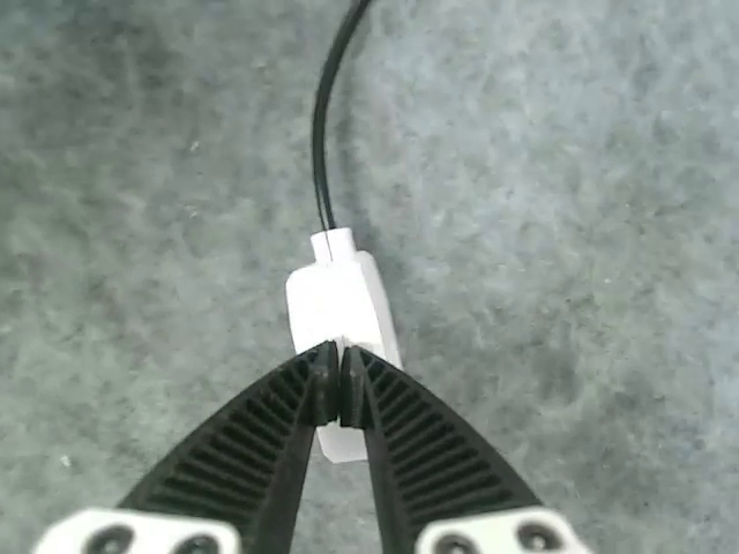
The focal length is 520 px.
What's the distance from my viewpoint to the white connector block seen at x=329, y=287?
0.134 metres or so.

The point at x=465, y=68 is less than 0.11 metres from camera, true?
no

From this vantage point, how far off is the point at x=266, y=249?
It's 0.146 metres away.

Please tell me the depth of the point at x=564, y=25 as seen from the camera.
It's 0.149 metres away.

